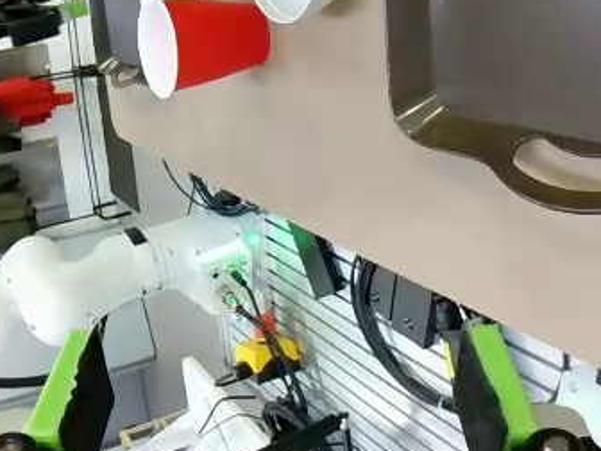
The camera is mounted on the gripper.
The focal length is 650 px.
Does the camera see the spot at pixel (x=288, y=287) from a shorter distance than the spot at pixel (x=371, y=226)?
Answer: no
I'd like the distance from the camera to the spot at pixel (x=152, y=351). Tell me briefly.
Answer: Estimated at 437.0 centimeters.
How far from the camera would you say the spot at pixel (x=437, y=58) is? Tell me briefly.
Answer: About 42.2 centimeters.
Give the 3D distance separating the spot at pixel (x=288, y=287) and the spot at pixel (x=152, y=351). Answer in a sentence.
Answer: It comes to 358.4 centimeters.
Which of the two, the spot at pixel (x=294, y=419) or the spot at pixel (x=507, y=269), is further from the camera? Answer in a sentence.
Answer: The spot at pixel (x=294, y=419) is further.
